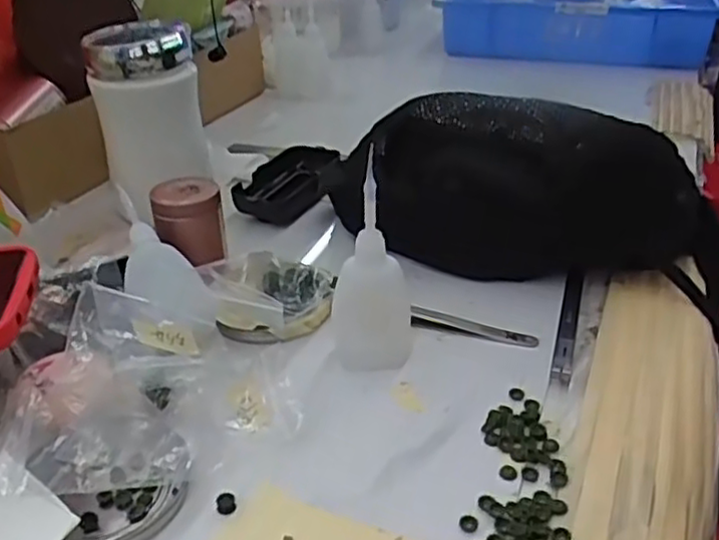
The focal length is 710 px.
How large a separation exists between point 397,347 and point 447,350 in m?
0.031

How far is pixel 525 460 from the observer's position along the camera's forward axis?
0.340 meters

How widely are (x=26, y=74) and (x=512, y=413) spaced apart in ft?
1.517

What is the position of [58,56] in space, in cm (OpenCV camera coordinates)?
(-24.0, -17.0, 56.9)

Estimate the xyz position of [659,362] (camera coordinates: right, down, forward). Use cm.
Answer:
(17.1, 5.3, 40.0)

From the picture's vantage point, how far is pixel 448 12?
97.5cm

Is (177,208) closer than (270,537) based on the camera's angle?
No

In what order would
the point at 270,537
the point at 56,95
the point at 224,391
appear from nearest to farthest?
the point at 270,537 → the point at 224,391 → the point at 56,95

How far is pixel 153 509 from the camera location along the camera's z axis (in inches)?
12.68

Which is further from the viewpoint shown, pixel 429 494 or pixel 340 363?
pixel 340 363

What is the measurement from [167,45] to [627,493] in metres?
0.410

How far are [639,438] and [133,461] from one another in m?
0.243

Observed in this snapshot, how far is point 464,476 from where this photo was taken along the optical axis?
33.5 cm

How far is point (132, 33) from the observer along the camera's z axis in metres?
0.515

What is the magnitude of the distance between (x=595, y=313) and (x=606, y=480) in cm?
14.3

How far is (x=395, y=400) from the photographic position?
0.380m

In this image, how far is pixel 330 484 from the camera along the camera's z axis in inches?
13.00

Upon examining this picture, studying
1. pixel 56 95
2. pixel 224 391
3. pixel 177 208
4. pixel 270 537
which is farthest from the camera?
pixel 56 95

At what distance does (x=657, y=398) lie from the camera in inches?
14.53

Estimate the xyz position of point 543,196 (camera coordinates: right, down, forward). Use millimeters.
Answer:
(119, -48, 455)

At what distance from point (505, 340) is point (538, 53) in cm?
66.9

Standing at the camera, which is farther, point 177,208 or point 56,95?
point 56,95

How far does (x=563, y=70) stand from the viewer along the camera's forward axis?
100.5 centimetres
